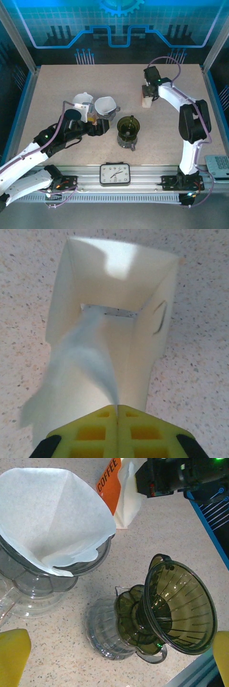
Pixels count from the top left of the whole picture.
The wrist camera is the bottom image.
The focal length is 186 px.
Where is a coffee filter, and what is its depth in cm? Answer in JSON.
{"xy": [46, 515], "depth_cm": 19.0}
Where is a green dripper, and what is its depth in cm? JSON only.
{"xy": [181, 606], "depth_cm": 24.9}
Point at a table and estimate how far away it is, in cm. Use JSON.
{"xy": [166, 539], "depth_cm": 53.4}
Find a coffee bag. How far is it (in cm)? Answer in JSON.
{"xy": [118, 491], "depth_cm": 40.0}
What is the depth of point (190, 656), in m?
0.403
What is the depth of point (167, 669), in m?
0.360
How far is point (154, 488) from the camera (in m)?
0.314
